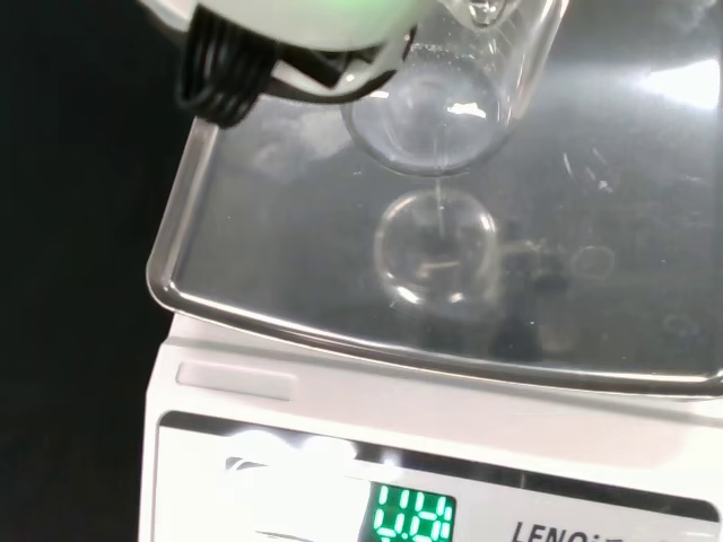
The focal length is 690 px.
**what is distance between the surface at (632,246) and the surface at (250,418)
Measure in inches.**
5.2in

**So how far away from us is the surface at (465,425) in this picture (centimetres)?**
21.5cm

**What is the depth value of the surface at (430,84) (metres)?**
0.243m

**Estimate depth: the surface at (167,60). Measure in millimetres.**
265mm

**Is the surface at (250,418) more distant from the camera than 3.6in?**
yes

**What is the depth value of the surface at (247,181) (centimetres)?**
23.8cm

